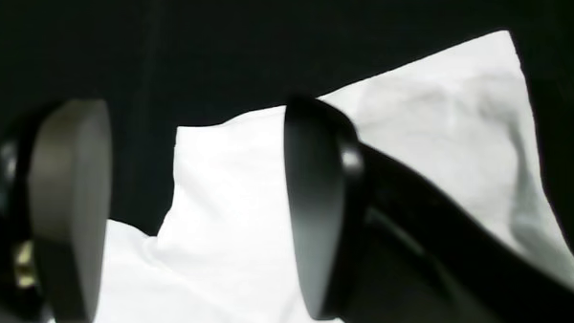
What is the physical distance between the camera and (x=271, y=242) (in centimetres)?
27.0

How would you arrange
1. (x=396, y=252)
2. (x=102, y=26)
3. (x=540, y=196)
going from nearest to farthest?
(x=396, y=252) < (x=540, y=196) < (x=102, y=26)

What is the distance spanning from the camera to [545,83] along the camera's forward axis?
0.252 meters

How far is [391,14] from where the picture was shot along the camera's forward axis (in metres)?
0.282

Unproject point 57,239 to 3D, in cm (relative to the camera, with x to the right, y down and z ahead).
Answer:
(-3.4, 1.2, 7.5)

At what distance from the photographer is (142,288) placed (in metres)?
0.284

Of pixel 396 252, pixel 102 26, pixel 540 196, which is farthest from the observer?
pixel 102 26

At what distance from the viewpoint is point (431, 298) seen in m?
0.072

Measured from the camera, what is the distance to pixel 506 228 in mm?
237

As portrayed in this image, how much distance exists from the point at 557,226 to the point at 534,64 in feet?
0.236

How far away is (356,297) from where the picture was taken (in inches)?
3.50

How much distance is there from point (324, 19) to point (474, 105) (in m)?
0.090

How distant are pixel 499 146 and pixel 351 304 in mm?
178

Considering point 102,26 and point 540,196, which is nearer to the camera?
point 540,196

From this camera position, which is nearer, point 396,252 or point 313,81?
point 396,252

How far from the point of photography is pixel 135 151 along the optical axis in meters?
0.309

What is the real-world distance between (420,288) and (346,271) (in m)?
0.016

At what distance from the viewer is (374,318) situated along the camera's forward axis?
85 mm

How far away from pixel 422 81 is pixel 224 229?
0.123 metres

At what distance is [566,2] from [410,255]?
0.750 ft

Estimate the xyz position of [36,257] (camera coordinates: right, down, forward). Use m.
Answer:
(-0.038, 0.015, 0.075)

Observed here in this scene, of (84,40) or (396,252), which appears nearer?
(396,252)

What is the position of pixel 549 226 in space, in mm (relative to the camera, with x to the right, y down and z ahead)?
(103, 25, 234)
